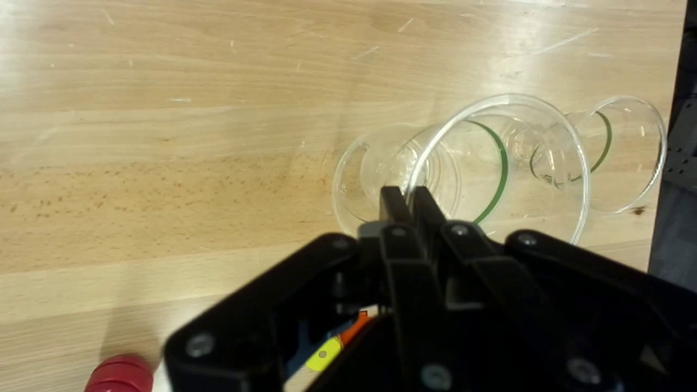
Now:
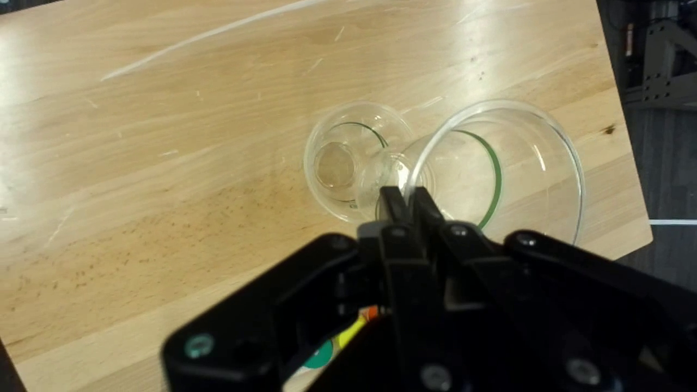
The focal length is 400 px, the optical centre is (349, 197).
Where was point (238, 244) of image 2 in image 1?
[227, 219]
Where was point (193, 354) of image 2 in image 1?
on the gripper
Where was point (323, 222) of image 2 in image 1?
[325, 221]
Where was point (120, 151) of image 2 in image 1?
[126, 81]
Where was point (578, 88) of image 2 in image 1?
[625, 160]
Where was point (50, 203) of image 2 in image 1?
[31, 116]
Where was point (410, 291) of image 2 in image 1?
on the gripper
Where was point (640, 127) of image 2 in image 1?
hidden
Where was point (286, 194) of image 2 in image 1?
[294, 182]
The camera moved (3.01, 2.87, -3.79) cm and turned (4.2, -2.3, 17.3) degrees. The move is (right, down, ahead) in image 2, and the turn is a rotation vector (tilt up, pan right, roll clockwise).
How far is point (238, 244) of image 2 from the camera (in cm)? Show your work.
In image 1: (227, 219)
Lens distortion: small
With the camera's turn undone = (227, 219) rotated by (-4.2, 2.3, -17.3) degrees = (259, 281)
Disparity in y = 281 - 244 = 37 px
Pixels from centre = 281 - 197 = 84 px
Depth = (focal length * move down - pixels from centre * move ahead) / disparity = (400 * 2.87 - 84 * (-3.79)) / 37 = (1148 - (-318.36)) / 37 = 1466.36 / 37 = 39.6 cm
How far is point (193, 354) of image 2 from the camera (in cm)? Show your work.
In image 1: it moves with the camera, so can't triangulate
Depth ≈ 7.8 cm
